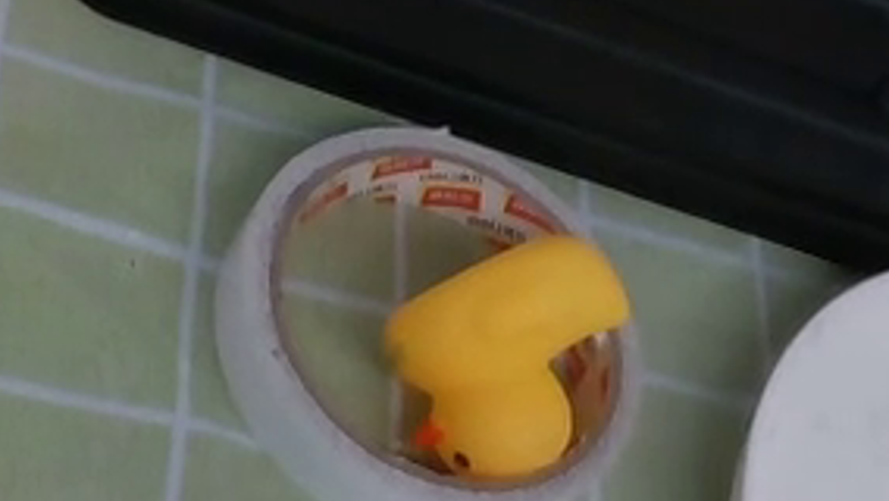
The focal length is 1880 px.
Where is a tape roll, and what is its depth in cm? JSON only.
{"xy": [430, 170], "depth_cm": 44.0}
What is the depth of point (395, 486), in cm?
38.7
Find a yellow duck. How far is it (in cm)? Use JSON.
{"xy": [477, 342], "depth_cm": 39.5}
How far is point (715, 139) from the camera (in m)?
0.469
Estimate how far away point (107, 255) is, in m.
0.411
